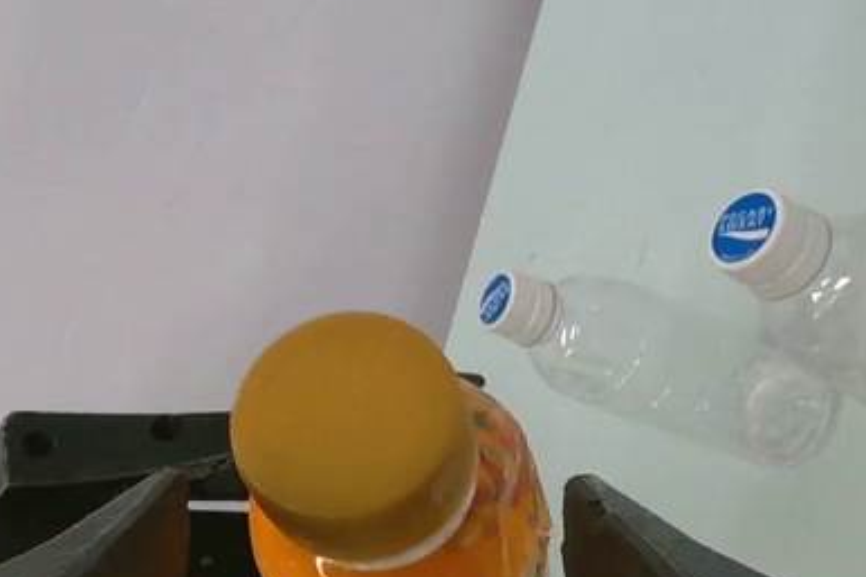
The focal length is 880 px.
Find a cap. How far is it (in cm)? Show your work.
Location: (770, 241)
Opposite edges: (725, 210), (815, 273)
Apparent size = √((815 − 725)² + (273 − 210)²) = 110 px
Real size ≈ 3.5 cm
Depth = focal length × real size ÷ apparent size = 880 × 3.5 ÷ 110 = 28.0 cm
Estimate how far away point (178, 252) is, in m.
0.791
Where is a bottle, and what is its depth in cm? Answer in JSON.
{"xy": [398, 499], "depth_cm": 13.4}
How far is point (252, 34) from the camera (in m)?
0.803
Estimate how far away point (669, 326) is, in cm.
41.8
